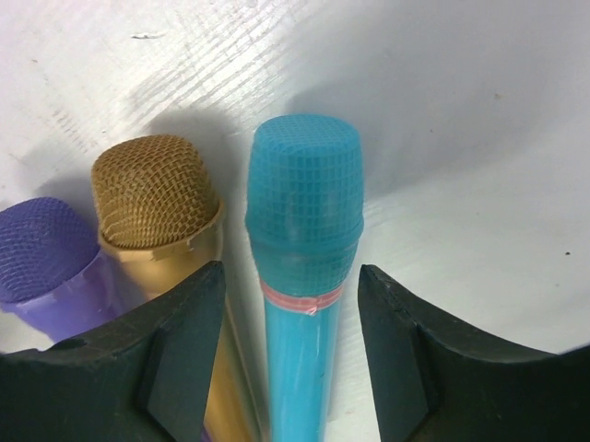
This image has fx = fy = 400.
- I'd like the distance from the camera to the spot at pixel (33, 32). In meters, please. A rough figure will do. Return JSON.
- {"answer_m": 0.16}
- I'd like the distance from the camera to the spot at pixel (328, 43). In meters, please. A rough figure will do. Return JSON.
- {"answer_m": 0.15}
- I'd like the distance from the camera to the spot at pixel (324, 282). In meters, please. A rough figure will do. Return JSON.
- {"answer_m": 0.15}
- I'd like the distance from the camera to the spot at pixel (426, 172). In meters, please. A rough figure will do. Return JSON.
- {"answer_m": 0.17}
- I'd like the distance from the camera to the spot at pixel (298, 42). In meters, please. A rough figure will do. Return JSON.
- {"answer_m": 0.15}
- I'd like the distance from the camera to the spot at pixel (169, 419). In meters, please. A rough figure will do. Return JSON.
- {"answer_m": 0.08}
